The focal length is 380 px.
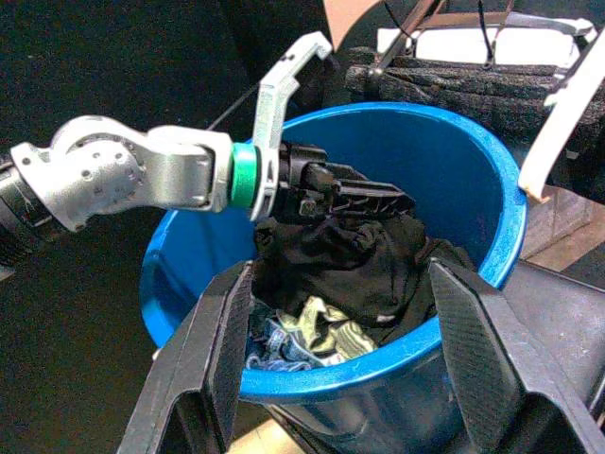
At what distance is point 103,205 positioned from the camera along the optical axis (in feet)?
0.731

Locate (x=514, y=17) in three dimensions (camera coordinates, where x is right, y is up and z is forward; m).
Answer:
(0.203, 0.197, 0.358)

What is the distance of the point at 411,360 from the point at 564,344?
383 millimetres

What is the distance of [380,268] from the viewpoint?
35.3cm

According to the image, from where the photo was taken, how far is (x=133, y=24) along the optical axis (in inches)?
16.29

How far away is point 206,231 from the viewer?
417 mm

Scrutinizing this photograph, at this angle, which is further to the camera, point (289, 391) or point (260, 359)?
point (260, 359)

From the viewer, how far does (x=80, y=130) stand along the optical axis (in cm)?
21.0

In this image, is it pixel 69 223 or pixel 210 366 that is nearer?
pixel 210 366

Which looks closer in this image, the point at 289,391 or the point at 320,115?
the point at 289,391

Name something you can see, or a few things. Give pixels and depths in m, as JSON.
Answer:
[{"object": "black garment", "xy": [351, 261], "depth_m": 0.365}]

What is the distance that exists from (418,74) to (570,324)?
1.146 ft

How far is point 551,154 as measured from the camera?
0.231 m

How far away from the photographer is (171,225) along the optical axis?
1.232 ft

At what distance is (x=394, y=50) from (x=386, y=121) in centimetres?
9.2

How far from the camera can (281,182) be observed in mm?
259

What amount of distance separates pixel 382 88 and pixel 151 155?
0.295m

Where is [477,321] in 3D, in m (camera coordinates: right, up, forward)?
(0.038, -0.021, 0.081)
